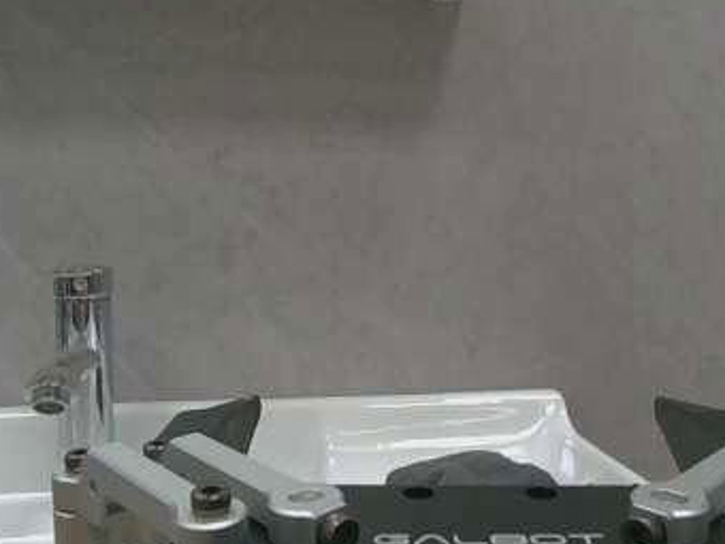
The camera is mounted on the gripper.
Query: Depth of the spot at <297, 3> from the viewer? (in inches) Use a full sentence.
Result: The spot at <297, 3> lies at roughly 29.2 in from the camera.
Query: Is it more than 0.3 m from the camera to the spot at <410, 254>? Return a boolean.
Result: True
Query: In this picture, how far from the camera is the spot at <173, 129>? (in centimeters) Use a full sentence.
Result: The camera sees the spot at <173, 129> at a depth of 73.6 cm.
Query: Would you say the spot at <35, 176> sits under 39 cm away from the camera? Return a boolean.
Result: False
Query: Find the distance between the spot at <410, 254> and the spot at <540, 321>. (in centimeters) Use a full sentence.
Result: A straight line from the spot at <410, 254> to the spot at <540, 321> would be 13.9 cm long.
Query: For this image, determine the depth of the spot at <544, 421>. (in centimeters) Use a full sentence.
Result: The spot at <544, 421> is at a depth of 73.5 cm.
